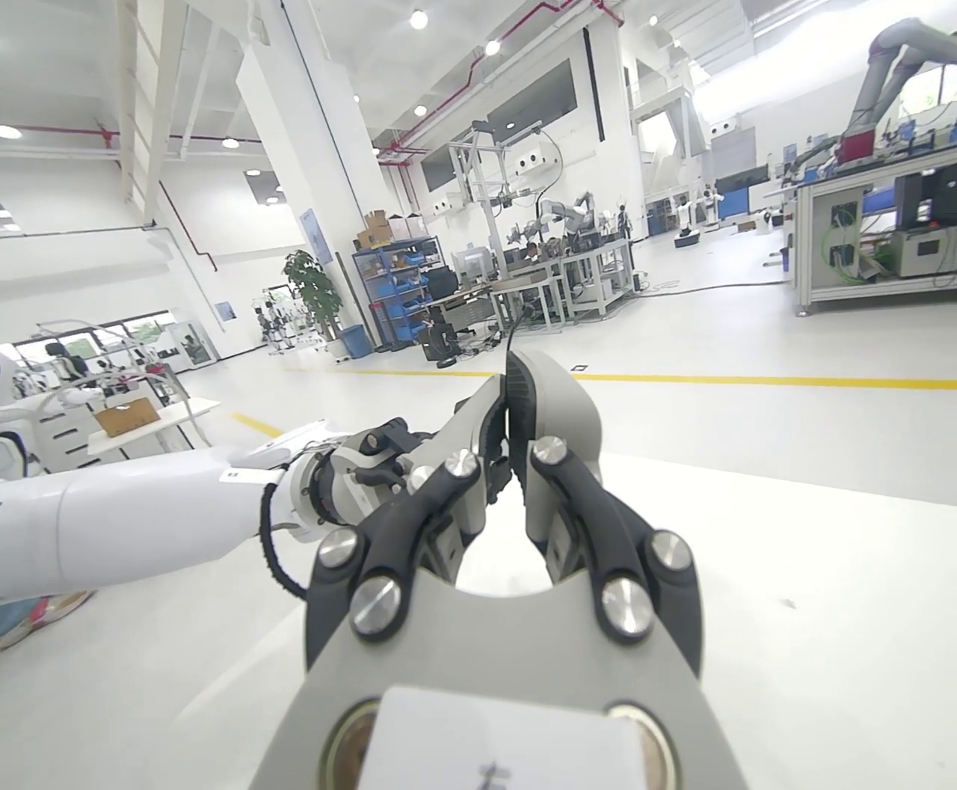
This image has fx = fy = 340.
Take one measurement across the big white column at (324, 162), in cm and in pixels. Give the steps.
Physical span ≈ 116.5 cm
Edges: (280, 182), (371, 143)
Span in the image = √((371 − 280)² + (182 − 143)²) = 99 px
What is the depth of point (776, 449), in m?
1.342
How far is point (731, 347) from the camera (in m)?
2.259
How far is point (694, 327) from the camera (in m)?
2.795
